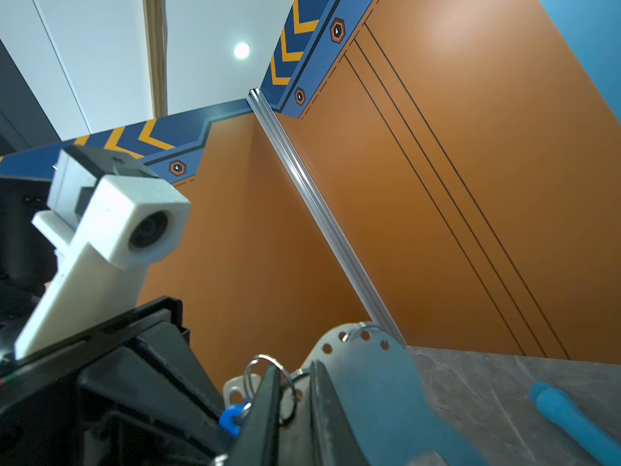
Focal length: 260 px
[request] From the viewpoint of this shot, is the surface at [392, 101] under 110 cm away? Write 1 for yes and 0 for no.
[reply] 1
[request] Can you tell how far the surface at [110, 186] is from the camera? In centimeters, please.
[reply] Close to 9.1 cm.
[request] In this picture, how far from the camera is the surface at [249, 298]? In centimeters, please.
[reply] The camera is 70.6 cm from the surface at [249, 298].
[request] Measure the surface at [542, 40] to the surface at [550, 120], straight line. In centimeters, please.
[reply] It comes to 10.5 cm.
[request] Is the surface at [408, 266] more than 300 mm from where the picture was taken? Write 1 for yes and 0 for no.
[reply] 1
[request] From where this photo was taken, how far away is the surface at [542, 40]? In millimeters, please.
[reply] Its depth is about 382 mm.
